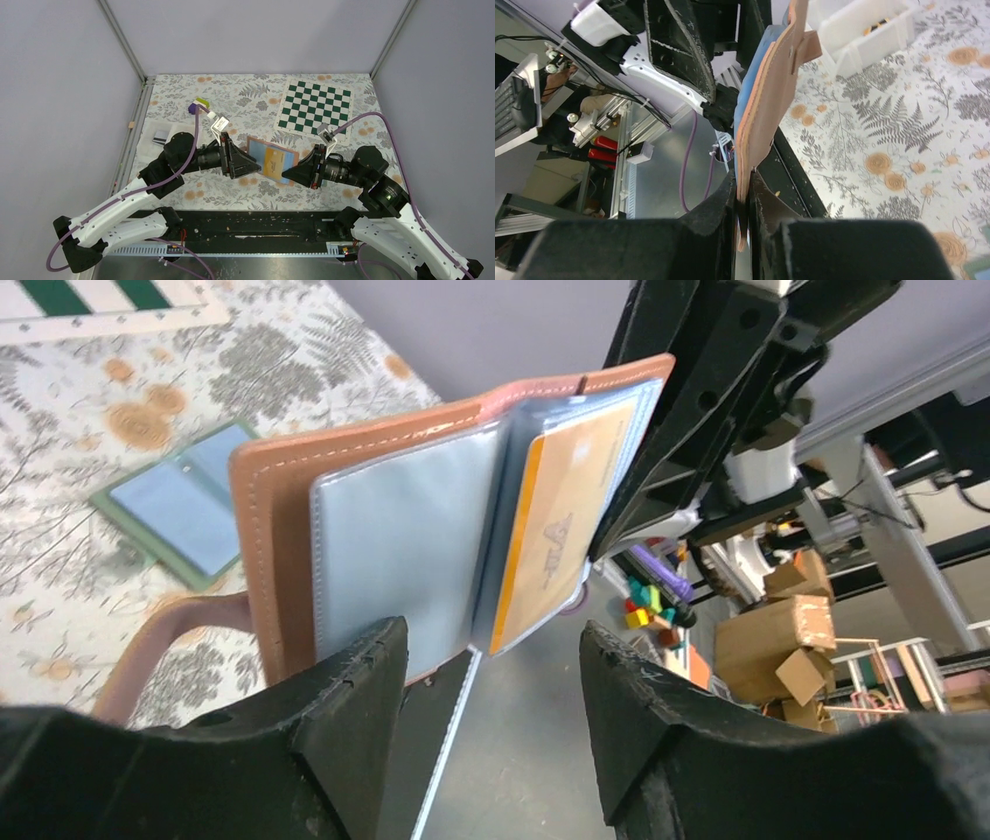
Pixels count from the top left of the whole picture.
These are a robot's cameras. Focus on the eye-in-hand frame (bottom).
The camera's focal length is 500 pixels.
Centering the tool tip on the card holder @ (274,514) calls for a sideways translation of 4.1 cm to the left.
